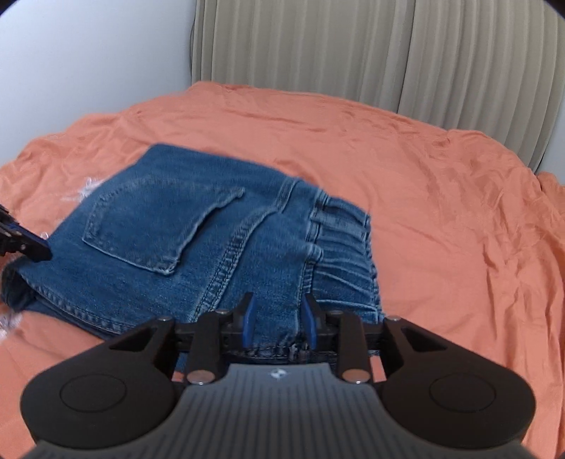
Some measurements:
Operator: Looking at this photo, what's the depth of the spot at (413, 212)?
Robot: 353 mm
Operator: Which would the camera see as farther away: the spot at (127, 49) or the spot at (232, 29)?
Robot: the spot at (232, 29)
Operator: How far is the spot at (211, 68) from me, looking through this camera?
Robot: 1429 mm
Operator: Who's farther from the camera here, the spot at (480, 137) or the spot at (479, 296)?
Robot: the spot at (480, 137)
Operator: distance from the spot at (480, 137) to the spot at (232, 29)?
Robot: 1514 mm
Operator: Give me the depth of the spot at (404, 43).
Robot: 1104 mm
